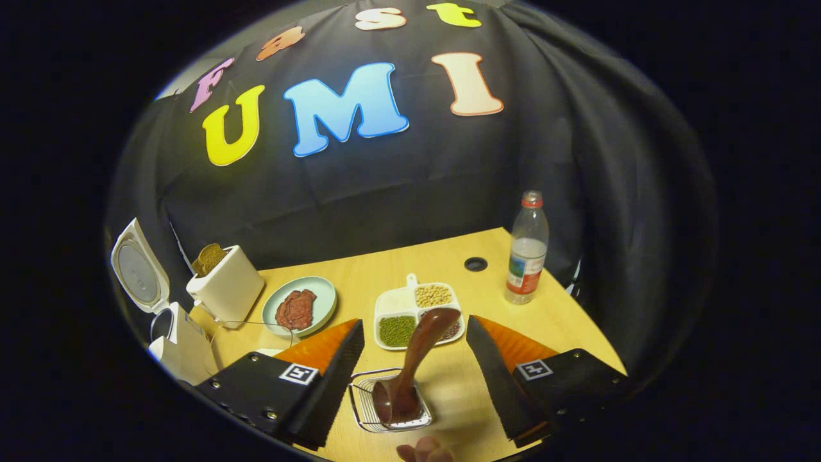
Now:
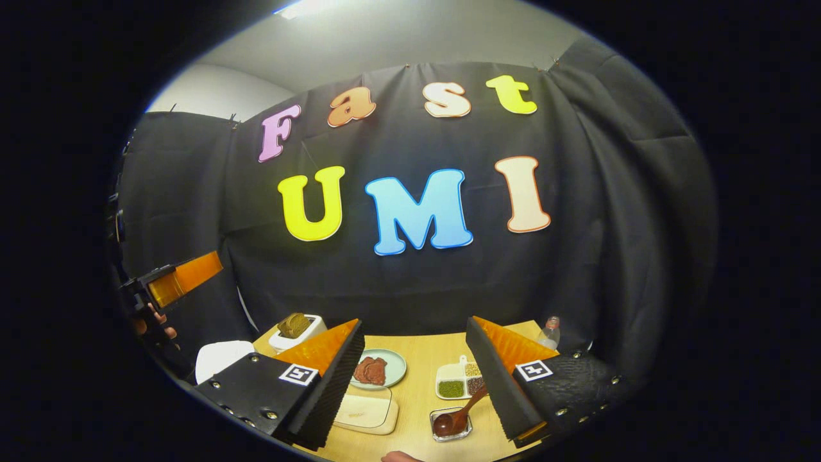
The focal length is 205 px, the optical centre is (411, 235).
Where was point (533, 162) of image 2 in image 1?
[477, 57]
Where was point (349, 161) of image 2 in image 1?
[271, 79]
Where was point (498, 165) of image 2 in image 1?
[435, 59]
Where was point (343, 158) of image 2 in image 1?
[265, 79]
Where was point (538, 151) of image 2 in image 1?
[483, 51]
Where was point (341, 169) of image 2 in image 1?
[261, 87]
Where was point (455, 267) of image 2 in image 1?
[390, 161]
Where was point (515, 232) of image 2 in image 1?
[461, 115]
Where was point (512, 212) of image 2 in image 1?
[454, 97]
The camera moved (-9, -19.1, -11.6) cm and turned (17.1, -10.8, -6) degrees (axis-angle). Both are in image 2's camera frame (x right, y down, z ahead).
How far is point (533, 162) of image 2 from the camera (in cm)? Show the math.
In image 1: (477, 57)
Lens distortion: too large to triangulate
Depth by eye ≈ 61.8 cm
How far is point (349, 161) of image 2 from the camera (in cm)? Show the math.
In image 1: (271, 79)
Lens distortion: too large to triangulate
Depth by eye ≈ 69.8 cm
